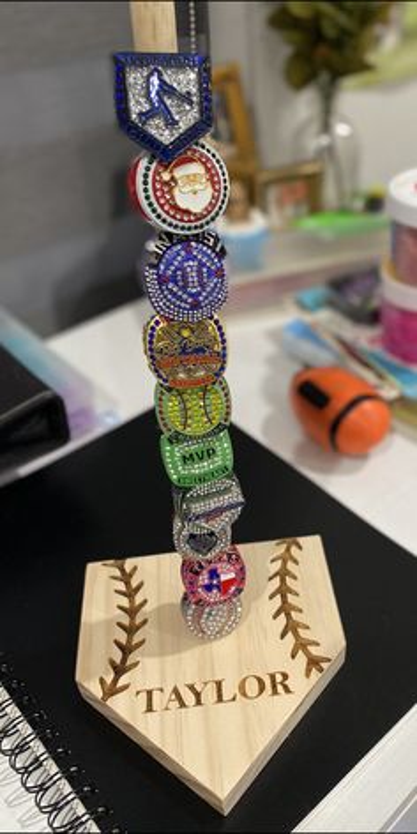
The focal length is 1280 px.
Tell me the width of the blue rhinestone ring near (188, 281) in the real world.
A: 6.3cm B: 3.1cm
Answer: B
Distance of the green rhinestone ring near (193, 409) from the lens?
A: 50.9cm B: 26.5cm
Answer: A
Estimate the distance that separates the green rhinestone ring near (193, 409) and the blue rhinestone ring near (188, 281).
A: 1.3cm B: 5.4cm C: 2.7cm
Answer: B
